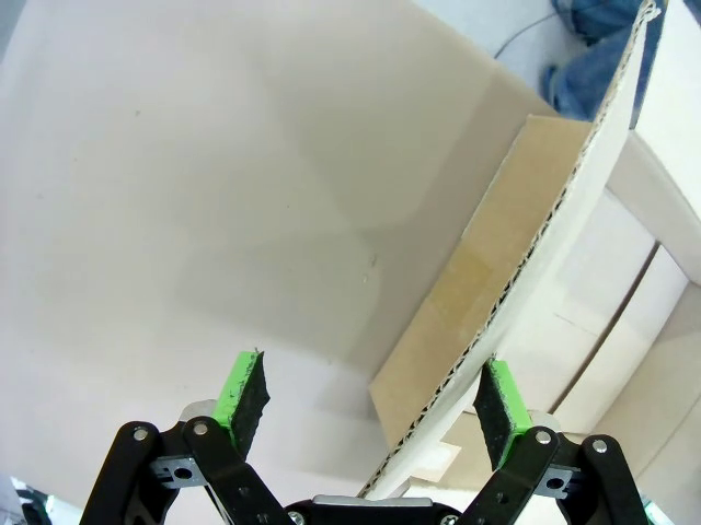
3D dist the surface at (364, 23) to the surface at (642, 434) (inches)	20.4
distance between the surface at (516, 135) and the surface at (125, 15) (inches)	11.2
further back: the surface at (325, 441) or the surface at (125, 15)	surface at (325, 441)
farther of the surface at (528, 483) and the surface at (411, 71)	surface at (411, 71)
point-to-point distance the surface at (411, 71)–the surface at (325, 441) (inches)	12.4
